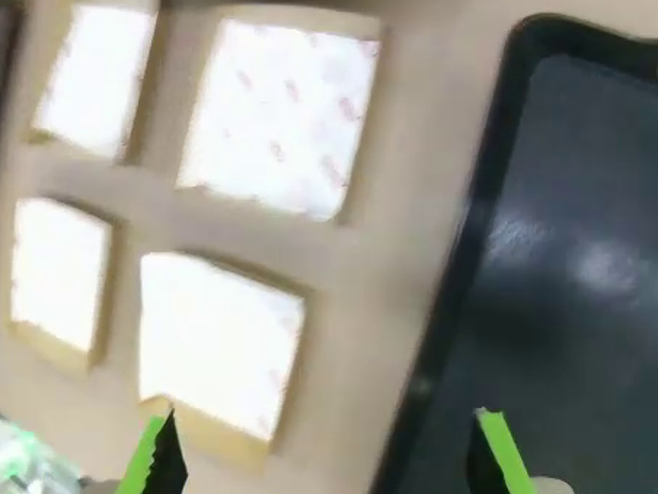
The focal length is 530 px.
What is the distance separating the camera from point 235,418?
0.41m

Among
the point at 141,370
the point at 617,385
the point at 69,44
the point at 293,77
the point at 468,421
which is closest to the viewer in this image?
the point at 617,385

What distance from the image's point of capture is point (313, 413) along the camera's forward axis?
1.280 ft

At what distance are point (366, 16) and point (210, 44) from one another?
127 mm

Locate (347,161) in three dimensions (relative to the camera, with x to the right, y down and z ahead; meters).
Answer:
(0.013, -0.060, 0.363)

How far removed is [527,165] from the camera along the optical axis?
317 millimetres

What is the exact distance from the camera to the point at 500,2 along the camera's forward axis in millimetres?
317

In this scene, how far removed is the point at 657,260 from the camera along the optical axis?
0.963 feet

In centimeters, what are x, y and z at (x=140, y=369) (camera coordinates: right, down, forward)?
(-16.9, 10.8, 44.4)

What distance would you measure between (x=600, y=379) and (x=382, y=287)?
6.46 inches

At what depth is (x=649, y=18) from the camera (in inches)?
11.11

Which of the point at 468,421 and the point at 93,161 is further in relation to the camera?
the point at 93,161

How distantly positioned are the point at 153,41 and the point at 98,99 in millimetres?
77

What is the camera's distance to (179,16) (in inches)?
15.75

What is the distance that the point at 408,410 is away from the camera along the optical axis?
0.34 metres

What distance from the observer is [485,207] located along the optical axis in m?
0.33

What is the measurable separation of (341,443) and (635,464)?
22.3 cm

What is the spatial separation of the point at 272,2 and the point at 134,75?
13.7cm

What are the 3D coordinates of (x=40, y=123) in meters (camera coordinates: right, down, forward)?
(-0.286, -0.128, 0.463)

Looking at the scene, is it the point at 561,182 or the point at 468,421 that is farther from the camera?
the point at 468,421

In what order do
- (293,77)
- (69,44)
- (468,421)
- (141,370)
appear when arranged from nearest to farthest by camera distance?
(468,421)
(293,77)
(141,370)
(69,44)

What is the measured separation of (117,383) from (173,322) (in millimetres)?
118

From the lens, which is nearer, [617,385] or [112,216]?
[617,385]
